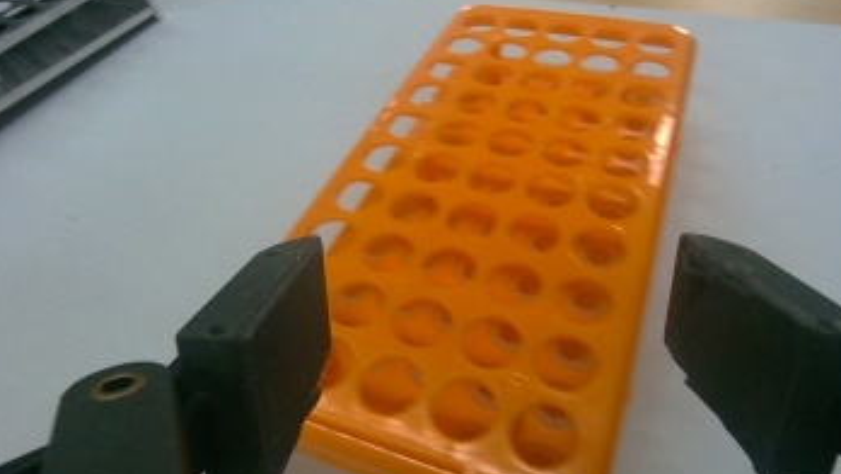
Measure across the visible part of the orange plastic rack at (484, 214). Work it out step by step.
Real size ≈ 12.1 cm
Edge pixels: (300, 224), (644, 291)
Apparent size = √((644 - 300)² + (291 - 224)²) = 350 px
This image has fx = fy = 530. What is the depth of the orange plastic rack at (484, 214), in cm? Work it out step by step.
Distance from the camera = focal length · real size / apparent size = 530 · 12.1 / 350 = 18.3 cm
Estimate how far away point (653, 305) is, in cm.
21.7
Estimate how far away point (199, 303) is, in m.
0.234
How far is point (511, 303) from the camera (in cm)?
16.4
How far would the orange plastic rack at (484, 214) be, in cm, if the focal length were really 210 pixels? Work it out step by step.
Distance from the camera = focal length · real size / apparent size = 210 · 12.1 / 350 = 7.3 cm
